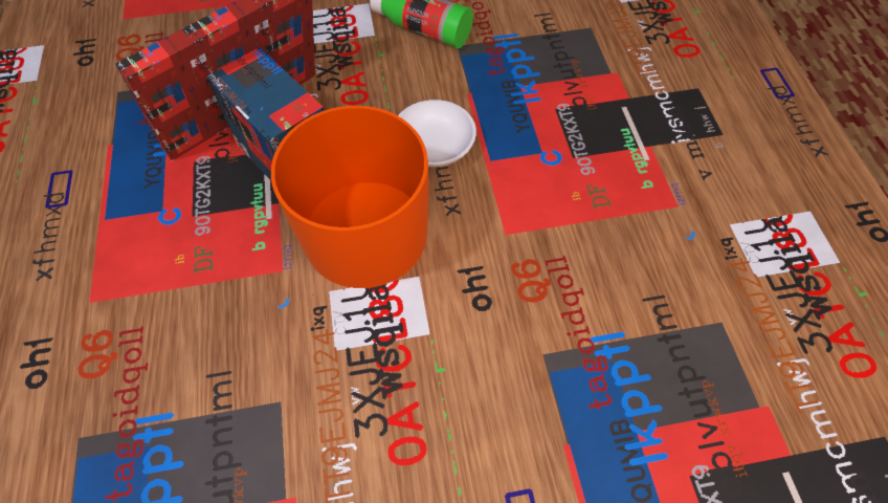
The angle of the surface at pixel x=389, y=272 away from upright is 3°.
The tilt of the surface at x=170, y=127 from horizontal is 74°.
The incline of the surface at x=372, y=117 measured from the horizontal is 89°.
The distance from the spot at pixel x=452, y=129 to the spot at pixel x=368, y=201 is 12 cm.
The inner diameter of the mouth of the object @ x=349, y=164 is 11 cm.
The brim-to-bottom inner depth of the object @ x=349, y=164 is 10 cm.
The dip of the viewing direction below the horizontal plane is 60°.
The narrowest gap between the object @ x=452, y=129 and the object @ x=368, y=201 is 2 cm.
